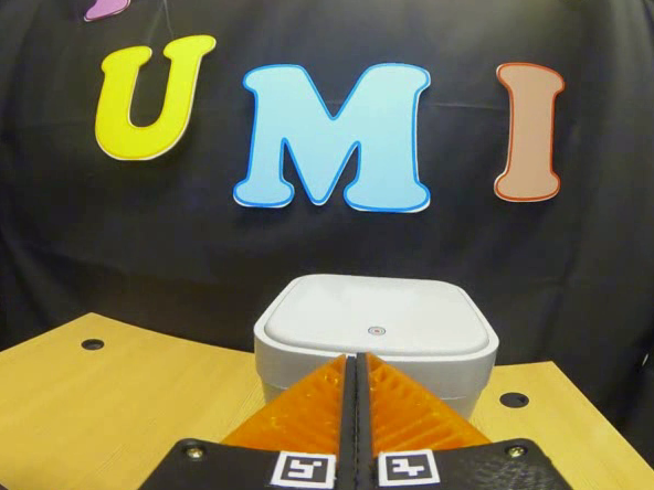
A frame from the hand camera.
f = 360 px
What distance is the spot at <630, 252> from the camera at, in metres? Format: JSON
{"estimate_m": 0.522}
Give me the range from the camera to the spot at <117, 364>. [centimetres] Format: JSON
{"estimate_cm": 58.5}
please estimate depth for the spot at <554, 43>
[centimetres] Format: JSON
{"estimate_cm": 47.6}
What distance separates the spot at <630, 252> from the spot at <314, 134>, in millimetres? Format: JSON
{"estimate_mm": 693}
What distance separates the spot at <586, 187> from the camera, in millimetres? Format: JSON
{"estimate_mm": 549}
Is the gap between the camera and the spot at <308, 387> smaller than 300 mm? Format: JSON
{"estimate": true}
